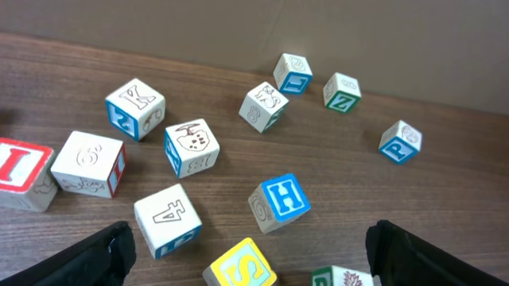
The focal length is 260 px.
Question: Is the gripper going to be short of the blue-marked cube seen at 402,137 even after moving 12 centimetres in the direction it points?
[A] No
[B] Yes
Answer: [B]

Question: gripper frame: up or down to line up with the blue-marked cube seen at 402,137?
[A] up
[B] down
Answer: [B]

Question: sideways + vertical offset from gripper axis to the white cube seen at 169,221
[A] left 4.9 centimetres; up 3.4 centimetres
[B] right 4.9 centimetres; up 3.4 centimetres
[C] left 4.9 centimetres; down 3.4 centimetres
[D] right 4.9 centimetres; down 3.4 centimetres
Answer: [C]

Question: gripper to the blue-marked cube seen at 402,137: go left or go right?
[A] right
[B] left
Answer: [A]

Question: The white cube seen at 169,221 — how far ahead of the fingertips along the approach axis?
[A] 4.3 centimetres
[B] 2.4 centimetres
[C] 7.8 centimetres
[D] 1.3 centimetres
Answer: [A]

